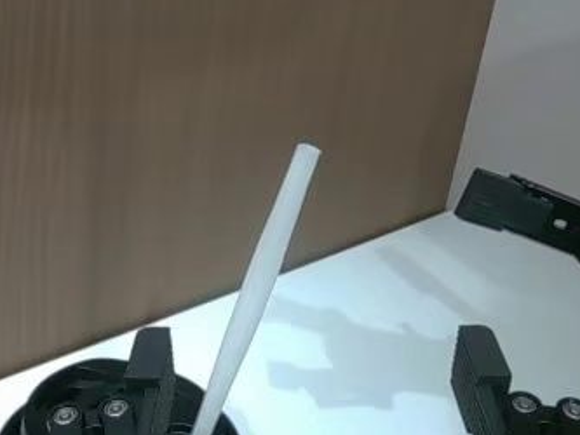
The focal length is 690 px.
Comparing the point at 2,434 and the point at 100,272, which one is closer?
the point at 2,434

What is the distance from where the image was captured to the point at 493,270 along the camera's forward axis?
737 millimetres

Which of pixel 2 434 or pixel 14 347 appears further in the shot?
pixel 14 347

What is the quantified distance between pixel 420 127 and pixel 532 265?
0.666 ft

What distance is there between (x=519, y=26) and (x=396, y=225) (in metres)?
0.26

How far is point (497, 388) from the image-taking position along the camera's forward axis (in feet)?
0.51

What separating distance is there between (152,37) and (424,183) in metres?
0.46

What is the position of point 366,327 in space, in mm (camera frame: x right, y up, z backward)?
(63, -91, -565)

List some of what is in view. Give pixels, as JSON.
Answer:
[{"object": "straw", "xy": [251, 300]}]

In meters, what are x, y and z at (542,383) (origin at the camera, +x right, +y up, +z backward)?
(0.198, -0.130, -0.537)

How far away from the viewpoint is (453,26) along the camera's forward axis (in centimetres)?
71.5

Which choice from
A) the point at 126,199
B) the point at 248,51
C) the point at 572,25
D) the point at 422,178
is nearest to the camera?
the point at 126,199

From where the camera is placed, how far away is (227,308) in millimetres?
558

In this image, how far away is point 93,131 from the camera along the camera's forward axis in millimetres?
416

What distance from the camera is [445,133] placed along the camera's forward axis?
79.8cm

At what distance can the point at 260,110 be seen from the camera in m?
0.53

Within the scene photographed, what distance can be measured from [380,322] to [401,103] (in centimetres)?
23.6

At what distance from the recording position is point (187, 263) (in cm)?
53.0
